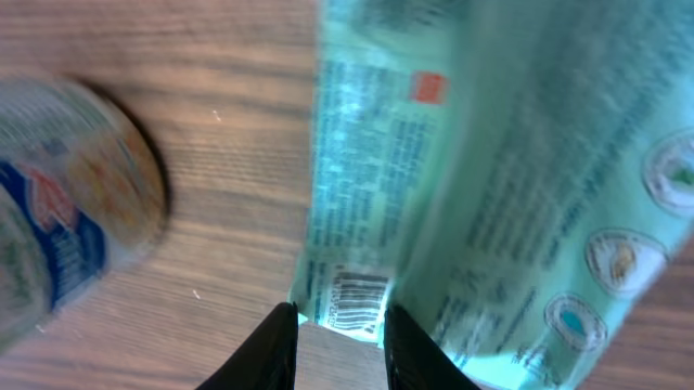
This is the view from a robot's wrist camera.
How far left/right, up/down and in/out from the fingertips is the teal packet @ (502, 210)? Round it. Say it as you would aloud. right four centimetres, up three centimetres, forward one centimetre
